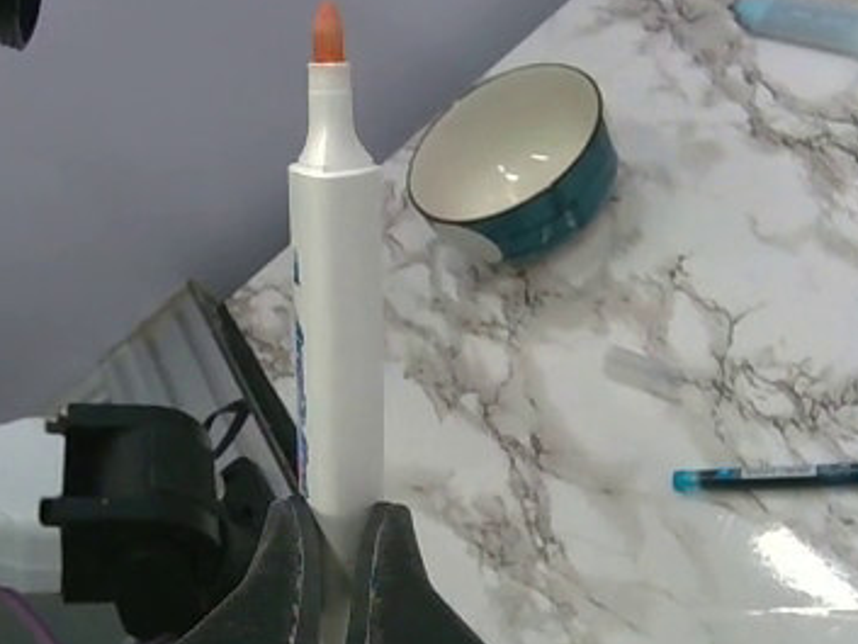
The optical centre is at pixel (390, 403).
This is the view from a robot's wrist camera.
Question: Please state where the blue cup is relative to the camera as three numbers (x, y, z) in mm, using axes x right, y down, z forward.
Answer: (69, -131, 543)

